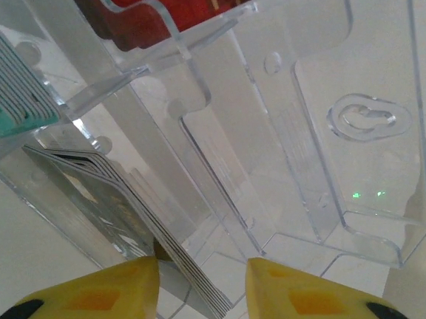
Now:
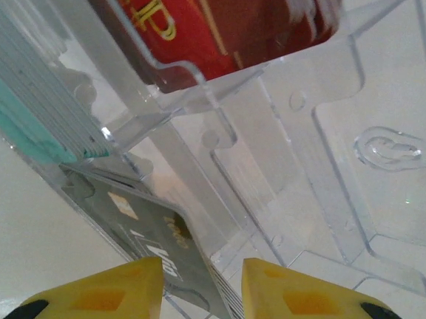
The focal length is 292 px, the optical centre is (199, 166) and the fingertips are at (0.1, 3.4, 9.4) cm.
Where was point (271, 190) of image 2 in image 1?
[243, 171]
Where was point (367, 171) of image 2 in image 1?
[340, 143]
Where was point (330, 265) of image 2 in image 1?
[303, 245]
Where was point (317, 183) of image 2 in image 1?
[292, 157]
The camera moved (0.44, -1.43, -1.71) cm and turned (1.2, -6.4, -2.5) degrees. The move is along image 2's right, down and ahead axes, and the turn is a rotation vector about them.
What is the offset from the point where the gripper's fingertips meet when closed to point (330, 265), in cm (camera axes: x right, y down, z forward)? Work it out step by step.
Match in image 1: (303, 245)
Lens distortion: small
Without the rotation = (303, 245) rotated by (-1.2, 6.4, 2.5) degrees = (338, 261)
Shift in x = 338 − 330 = 8 px, too small to triangulate
Depth ≈ 22.9 cm
Right of the camera = (x − centre x) × depth / focal length = (330 − 199) × 22.9 / 292 = 10.3 cm
Down from the camera = (y − centre y) × depth / focal length = (265 − 166) × 22.9 / 292 = 7.8 cm
Offset = (right, down, depth) − fingertips = (10.3, 7.8, 22.9) − (0.1, 3.4, 9.4) = (10.2, 4.4, 13.5) cm
Would the fingertips close on that exact spot? no
